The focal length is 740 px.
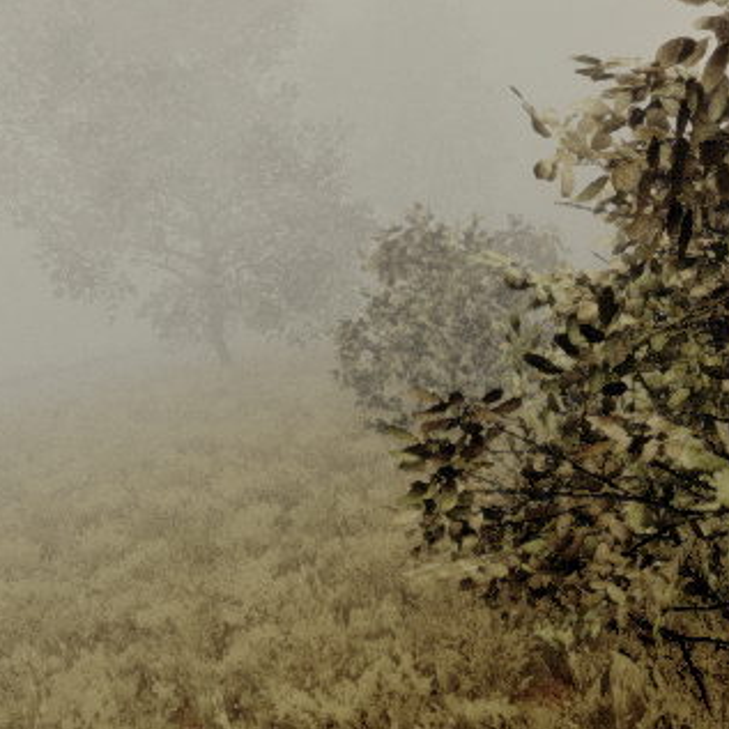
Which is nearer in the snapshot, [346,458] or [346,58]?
[346,458]

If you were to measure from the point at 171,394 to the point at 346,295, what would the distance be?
6.23m

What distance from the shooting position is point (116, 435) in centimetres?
1960

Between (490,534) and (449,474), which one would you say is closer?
(449,474)

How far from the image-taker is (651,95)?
9.75 ft

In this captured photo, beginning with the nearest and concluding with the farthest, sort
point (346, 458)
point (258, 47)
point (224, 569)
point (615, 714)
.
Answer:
point (615, 714), point (224, 569), point (346, 458), point (258, 47)

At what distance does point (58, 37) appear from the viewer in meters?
21.5

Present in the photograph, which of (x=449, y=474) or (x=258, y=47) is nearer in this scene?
(x=449, y=474)

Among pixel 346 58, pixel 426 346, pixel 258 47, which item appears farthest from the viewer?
pixel 346 58

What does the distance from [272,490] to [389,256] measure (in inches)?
151

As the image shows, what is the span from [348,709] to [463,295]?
781cm

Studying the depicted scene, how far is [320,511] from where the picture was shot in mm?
8530

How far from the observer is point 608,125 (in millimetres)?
3015

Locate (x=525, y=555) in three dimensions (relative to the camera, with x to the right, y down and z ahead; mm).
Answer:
(886, 1047, 3869)

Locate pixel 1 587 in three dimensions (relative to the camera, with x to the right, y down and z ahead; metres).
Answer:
(-3.63, 2.33, 8.22)

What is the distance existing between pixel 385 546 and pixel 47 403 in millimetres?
25149

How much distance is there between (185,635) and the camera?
6317 mm

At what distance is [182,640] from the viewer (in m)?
6.31

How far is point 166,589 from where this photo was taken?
7.18 m

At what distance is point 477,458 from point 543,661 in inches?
94.0
